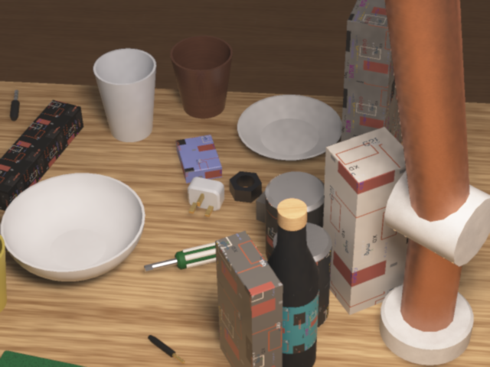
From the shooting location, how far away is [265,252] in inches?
54.81

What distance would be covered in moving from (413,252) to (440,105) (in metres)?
0.248

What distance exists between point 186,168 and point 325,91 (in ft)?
5.058

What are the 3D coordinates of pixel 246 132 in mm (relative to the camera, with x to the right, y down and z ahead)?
(3, -71, 1549)

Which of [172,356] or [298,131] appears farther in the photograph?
[298,131]

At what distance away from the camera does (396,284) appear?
1.317 m

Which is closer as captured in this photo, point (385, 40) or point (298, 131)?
point (385, 40)

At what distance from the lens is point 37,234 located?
1.409m

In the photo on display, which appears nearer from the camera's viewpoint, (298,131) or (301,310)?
(301,310)

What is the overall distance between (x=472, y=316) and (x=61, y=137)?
0.620 m

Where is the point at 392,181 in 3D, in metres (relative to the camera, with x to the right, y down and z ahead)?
(0.160, -0.002, 1.196)

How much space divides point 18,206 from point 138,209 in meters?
0.152

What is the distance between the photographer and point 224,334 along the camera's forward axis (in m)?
1.239

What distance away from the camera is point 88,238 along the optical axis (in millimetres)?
1412

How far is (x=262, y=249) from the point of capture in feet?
4.581

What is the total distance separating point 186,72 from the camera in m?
1.535

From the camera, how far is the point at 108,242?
4.606 ft
